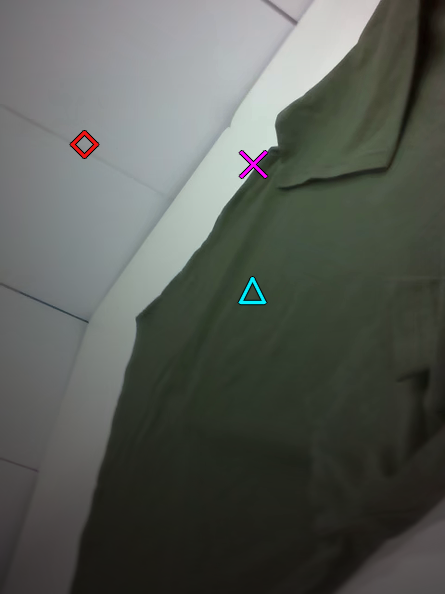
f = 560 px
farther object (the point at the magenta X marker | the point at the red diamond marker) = The point at the red diamond marker
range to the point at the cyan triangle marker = 0.525 m
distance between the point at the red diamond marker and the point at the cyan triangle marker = 0.639 m
